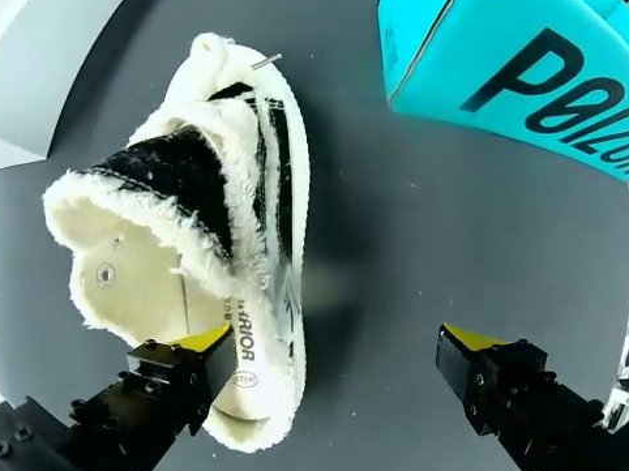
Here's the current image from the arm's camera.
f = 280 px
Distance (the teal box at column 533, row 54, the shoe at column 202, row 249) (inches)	7
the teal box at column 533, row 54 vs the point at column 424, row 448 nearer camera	teal box at column 533, row 54
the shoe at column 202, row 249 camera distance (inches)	3
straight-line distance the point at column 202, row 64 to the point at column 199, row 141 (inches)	2
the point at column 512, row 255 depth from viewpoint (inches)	7
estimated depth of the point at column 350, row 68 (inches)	8
